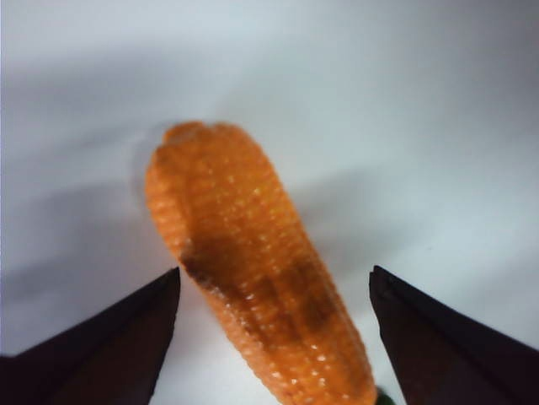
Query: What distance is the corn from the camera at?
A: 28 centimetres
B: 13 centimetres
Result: B: 13 centimetres
